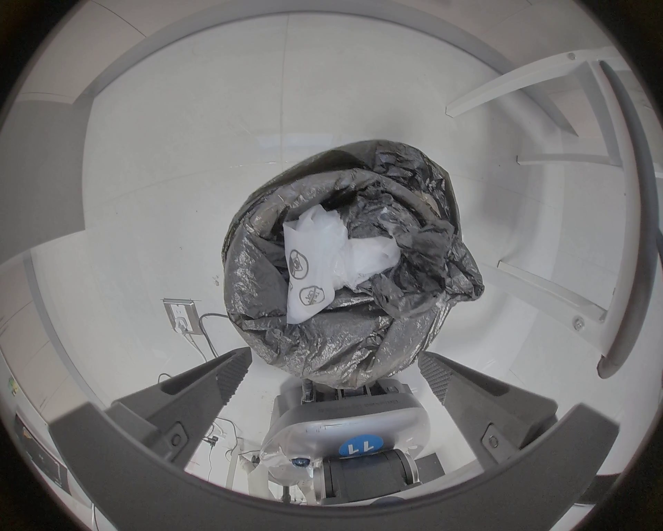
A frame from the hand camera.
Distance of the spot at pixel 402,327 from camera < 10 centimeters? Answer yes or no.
no
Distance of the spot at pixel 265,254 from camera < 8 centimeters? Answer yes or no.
no
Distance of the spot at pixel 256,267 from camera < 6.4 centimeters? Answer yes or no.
no
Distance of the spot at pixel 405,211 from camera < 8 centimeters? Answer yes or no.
no
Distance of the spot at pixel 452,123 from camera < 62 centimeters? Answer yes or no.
yes
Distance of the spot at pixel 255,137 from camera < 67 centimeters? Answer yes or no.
yes
